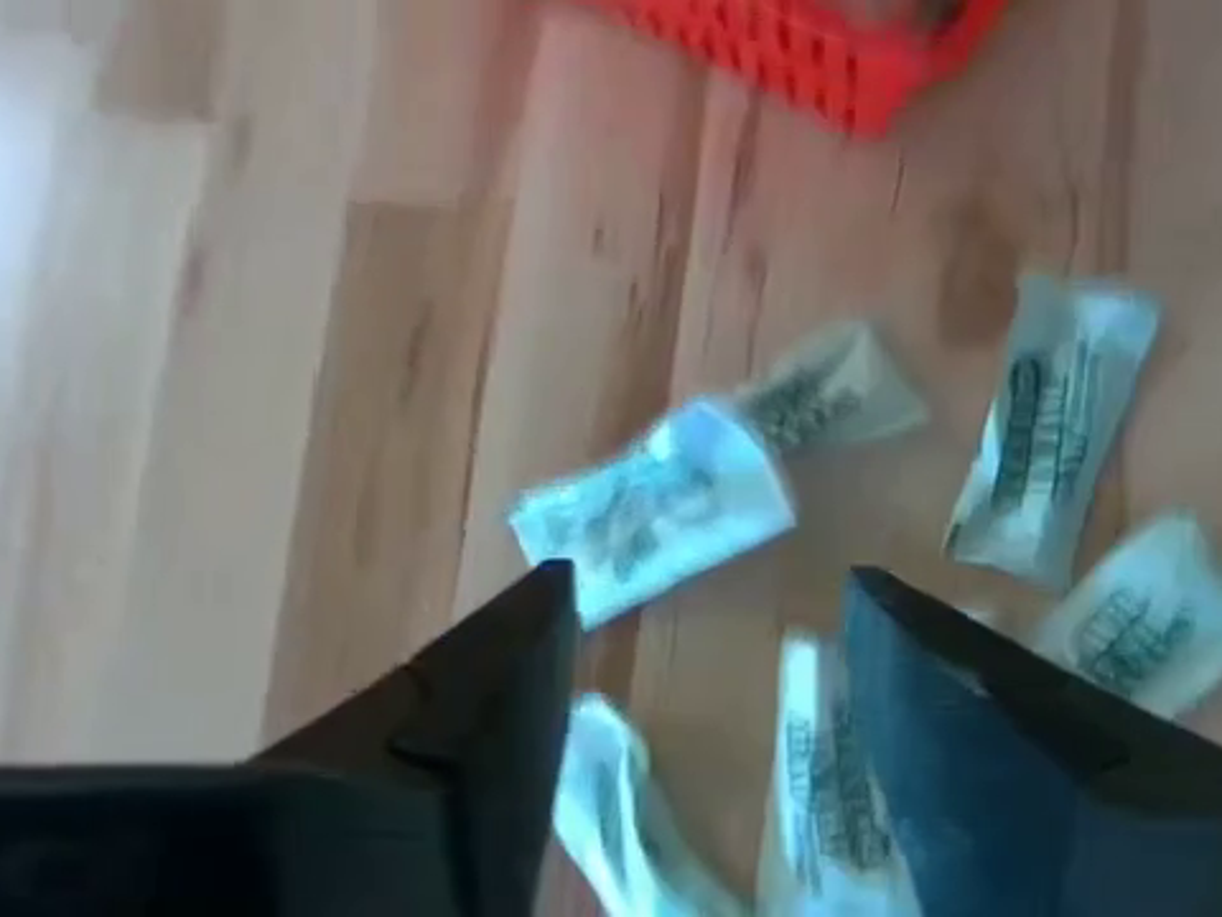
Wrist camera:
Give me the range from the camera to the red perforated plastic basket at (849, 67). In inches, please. 6.3 in
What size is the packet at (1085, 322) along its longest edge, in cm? 6.6 cm
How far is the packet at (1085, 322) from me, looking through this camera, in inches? 6.8 in
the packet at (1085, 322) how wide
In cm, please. 2.5 cm
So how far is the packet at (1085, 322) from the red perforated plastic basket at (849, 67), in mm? 72 mm
